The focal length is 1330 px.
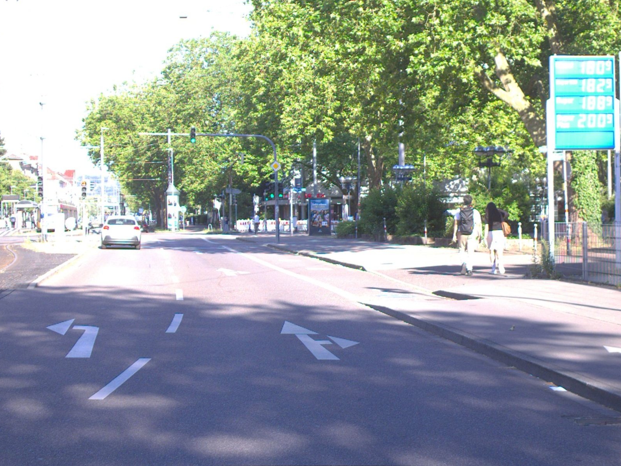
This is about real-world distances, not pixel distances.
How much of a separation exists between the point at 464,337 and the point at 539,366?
3076mm

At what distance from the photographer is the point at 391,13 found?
134 feet

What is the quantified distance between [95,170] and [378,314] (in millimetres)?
50661

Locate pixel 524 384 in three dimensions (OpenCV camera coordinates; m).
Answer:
(1.87, 1.31, 11.62)

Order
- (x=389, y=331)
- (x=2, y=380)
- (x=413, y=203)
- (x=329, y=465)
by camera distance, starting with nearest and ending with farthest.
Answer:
1. (x=329, y=465)
2. (x=2, y=380)
3. (x=389, y=331)
4. (x=413, y=203)

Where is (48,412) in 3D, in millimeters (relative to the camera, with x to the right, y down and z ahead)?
(-1879, 1278, 9560)

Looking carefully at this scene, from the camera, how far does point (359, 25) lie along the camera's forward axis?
41344mm

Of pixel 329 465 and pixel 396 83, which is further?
pixel 396 83

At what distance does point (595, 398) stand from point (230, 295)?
11.9 meters

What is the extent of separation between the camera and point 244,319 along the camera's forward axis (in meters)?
17.6

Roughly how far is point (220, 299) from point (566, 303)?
566 centimetres

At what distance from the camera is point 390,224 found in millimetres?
63188

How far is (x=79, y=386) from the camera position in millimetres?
10907

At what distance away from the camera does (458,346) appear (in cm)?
1468

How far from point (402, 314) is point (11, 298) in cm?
610

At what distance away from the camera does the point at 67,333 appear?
50.0 ft

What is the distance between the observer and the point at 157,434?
8749 millimetres

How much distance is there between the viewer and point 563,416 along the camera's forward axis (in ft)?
32.8

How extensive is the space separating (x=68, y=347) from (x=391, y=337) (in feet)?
12.8

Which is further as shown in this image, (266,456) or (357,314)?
(357,314)

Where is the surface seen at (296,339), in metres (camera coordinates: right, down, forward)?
(-0.16, 1.20, 15.18)

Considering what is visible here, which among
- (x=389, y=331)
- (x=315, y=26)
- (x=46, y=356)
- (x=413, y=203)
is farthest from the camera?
(x=413, y=203)

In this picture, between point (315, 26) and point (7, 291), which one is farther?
point (315, 26)
